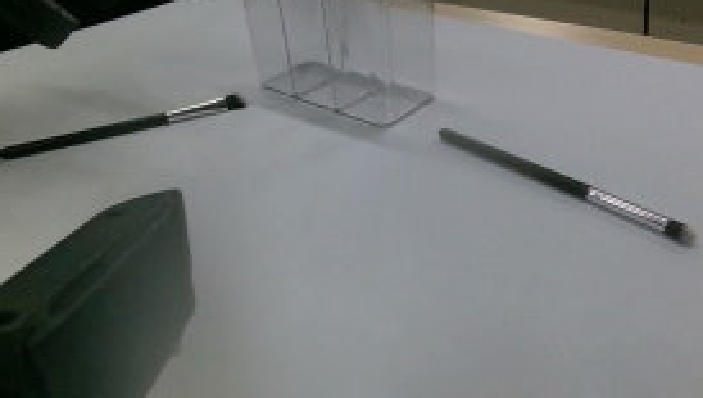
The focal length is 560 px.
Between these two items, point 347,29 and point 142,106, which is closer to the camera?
point 347,29

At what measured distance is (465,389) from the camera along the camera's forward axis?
7.69 inches

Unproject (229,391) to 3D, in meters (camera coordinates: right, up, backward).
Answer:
(-0.043, -0.069, -0.209)

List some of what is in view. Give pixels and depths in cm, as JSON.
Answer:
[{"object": "box", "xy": [339, 24], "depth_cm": 33.3}]

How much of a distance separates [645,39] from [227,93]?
379 mm

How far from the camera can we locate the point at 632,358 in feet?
0.640

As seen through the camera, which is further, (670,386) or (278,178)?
(278,178)

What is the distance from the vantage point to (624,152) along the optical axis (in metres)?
0.304

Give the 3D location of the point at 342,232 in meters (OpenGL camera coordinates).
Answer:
(-0.003, -0.016, -0.276)

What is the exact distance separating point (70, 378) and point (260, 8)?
1.145 feet

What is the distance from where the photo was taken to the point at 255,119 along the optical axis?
38.7 centimetres

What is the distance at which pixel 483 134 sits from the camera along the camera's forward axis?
337 millimetres

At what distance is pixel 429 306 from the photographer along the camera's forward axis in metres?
0.229

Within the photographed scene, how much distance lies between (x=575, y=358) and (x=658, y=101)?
228mm

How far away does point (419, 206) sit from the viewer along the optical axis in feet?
0.935

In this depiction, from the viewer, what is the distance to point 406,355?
211mm

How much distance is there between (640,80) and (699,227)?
0.555 feet

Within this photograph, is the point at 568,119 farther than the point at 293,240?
Yes
